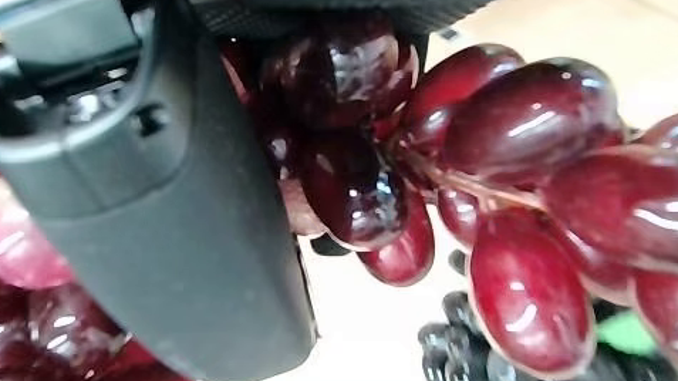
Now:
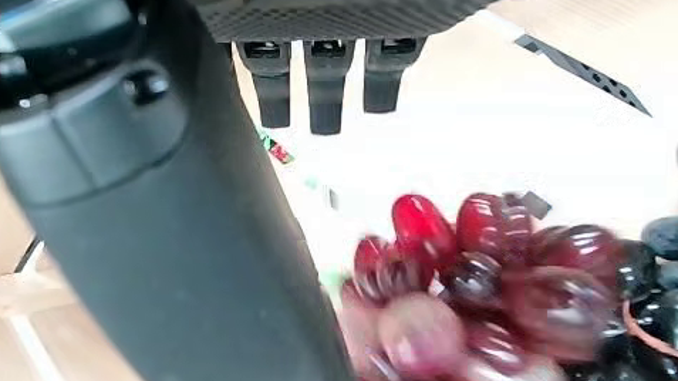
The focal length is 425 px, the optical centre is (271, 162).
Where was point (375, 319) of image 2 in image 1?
hidden
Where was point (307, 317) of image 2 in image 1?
on the gripper
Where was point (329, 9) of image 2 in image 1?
on the gripper
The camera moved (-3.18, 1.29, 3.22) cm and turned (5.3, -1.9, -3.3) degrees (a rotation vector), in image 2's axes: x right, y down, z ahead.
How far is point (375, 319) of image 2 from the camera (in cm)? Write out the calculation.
Same point in image 1: hidden, so can't triangulate
Depth ≈ 16.4 cm
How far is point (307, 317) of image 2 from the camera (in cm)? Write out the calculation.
Same point in image 1: it moves with the camera, so can't triangulate
Depth ≈ 7.4 cm
